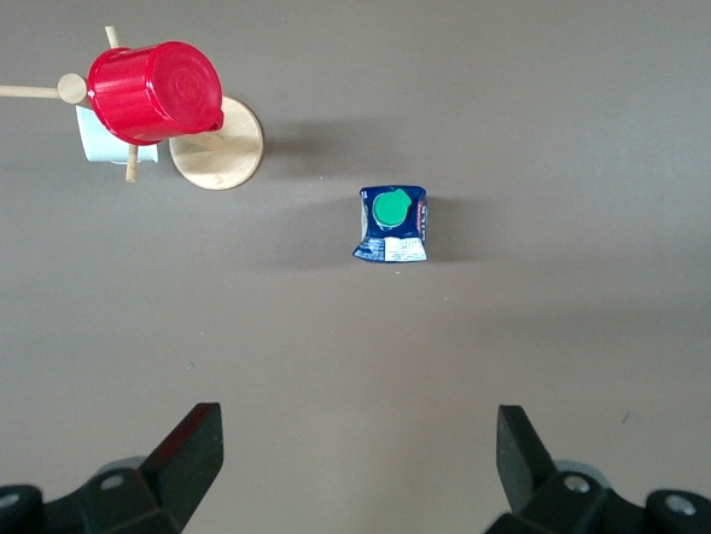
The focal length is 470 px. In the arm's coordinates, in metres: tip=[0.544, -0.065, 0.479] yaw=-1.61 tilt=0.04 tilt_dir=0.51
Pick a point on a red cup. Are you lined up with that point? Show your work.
Red cup: pixel (152, 94)
Going straight down, the gripper lands at: (388, 281)
Gap right in the picture ≈ -0.162 m
Gap up in the picture ≈ 0.173 m
Picture right, in the arm's axes = (cos(yaw), sin(yaw)) = (cos(-1.61), sin(-1.61)) = (-0.039, -0.999)
Picture up, in the arm's axes = (-sin(yaw), cos(yaw)) = (0.999, -0.039)
Move = gap right · picture right + gap up · picture up = -0.162 · (-0.039, -0.999) + 0.173 · (0.999, -0.039) = (0.179, 0.155) m
Goal = tip + move = (0.544, -0.065) + (0.179, 0.155) = (0.723, 0.090) m
Distance to move = √(0.179² + 0.155²) = 0.237 m
Lined up (within 0.02 m)? 0.237 ≥ 0.02, so no
